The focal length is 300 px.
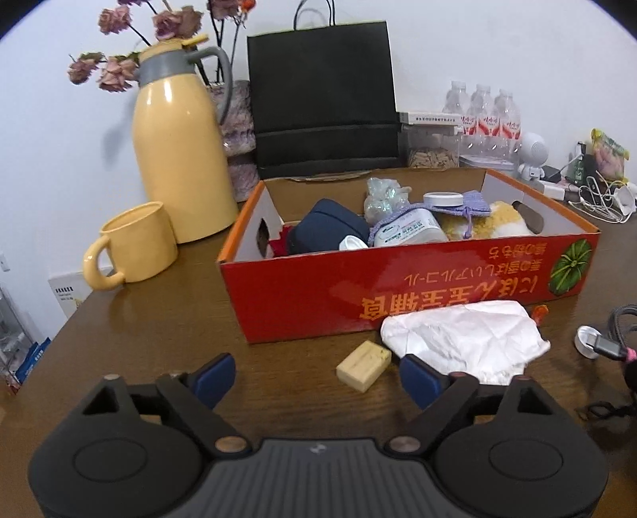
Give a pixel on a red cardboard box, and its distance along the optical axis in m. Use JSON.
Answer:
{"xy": [398, 287], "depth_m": 0.192}

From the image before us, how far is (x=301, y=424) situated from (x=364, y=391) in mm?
43

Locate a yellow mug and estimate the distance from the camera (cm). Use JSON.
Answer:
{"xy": [135, 247], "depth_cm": 30.5}

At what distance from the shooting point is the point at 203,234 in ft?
1.32

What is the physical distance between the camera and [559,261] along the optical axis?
0.19 meters

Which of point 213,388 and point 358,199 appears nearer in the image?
point 213,388

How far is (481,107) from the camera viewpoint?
0.48m

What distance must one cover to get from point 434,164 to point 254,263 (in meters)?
0.45

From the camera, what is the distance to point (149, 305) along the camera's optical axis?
281 mm

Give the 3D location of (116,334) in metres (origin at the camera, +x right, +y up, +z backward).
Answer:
(-0.206, -0.047, -0.247)

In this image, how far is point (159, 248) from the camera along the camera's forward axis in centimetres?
33.1

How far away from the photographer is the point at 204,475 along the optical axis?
0.155 ft

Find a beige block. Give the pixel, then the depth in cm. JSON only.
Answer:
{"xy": [363, 367], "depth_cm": 17.6}

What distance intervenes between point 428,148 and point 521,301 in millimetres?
371

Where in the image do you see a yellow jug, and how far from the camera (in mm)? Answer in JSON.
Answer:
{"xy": [179, 159], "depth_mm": 343}

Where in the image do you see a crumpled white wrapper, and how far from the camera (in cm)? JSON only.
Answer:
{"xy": [462, 339], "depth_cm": 17.0}

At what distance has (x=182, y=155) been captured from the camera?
342 millimetres

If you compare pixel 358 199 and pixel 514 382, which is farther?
pixel 358 199

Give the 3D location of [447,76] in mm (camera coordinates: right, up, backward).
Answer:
(276, 457, -474)

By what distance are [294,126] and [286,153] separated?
52 mm

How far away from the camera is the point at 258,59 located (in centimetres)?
39.9

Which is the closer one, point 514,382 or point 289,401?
point 514,382
